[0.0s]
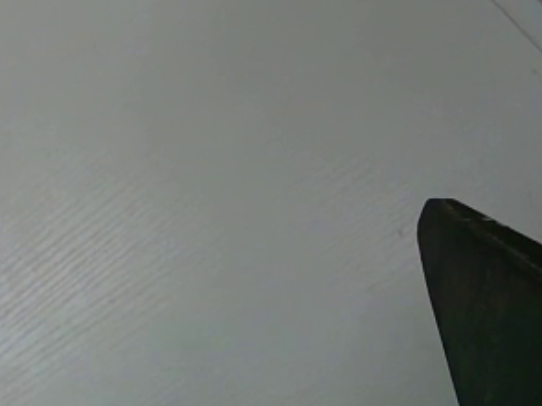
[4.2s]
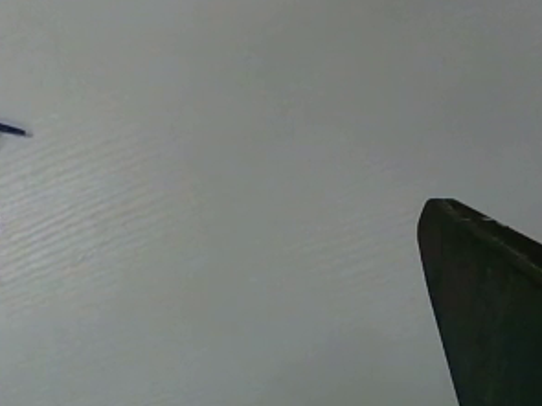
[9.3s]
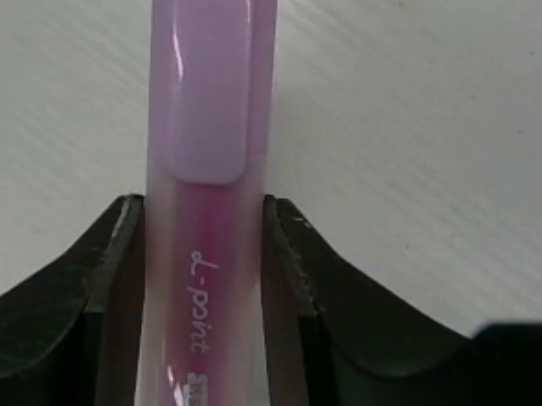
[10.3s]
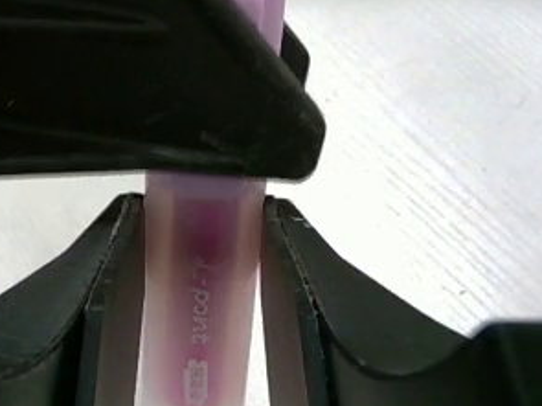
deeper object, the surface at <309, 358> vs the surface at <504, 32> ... surface at <504, 32>
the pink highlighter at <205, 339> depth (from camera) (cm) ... 14.8
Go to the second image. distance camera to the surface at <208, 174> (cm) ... 33.3
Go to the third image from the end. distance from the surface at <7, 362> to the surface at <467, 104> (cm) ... 23.6
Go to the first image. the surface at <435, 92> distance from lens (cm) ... 33.8
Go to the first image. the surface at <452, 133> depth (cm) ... 33.5
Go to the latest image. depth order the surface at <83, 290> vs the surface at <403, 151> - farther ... surface at <403, 151>
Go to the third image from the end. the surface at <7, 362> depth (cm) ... 32.2
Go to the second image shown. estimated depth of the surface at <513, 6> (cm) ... 34.2
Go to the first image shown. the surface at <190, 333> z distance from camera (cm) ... 33.8
